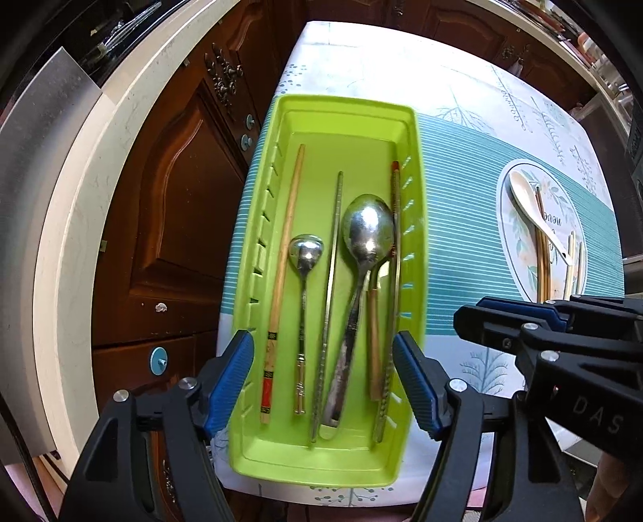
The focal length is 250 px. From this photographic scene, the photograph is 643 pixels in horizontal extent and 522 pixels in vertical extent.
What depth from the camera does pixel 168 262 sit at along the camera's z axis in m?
0.261

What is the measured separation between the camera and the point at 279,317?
0.182 m

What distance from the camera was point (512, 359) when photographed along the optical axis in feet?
0.584

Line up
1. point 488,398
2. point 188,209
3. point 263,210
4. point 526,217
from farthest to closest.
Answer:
point 188,209, point 526,217, point 263,210, point 488,398

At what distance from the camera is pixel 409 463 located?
16.6cm

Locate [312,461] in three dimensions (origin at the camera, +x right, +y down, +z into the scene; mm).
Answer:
(-6, 155, 156)

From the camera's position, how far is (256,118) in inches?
18.65

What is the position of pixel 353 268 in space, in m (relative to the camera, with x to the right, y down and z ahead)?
(0.026, -0.001, 0.188)

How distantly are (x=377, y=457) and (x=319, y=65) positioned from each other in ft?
1.373

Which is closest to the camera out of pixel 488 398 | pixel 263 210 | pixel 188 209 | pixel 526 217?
pixel 488 398

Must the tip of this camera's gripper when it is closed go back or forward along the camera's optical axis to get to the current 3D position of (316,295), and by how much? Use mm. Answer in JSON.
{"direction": "forward", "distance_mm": 54}

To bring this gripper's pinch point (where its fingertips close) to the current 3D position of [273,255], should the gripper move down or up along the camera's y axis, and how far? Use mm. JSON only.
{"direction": "up", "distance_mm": 45}

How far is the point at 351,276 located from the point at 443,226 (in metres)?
0.096

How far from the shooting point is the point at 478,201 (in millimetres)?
200

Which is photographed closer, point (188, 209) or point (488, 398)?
point (488, 398)

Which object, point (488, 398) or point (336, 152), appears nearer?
point (488, 398)

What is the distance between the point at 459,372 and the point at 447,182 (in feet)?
0.574

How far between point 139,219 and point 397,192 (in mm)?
249

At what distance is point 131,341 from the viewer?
192 millimetres

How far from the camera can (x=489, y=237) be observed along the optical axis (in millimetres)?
195

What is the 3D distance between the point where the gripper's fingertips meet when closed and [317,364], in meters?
0.060

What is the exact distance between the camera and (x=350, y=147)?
20.1 centimetres

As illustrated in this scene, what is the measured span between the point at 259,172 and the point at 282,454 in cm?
21.8

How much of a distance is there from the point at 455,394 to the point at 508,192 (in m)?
0.245

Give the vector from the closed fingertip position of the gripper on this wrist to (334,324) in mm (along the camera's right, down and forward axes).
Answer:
(11, 6, 51)

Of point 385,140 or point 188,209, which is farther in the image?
point 188,209

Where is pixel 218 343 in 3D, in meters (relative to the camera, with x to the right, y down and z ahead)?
(-0.083, 0.061, 0.184)
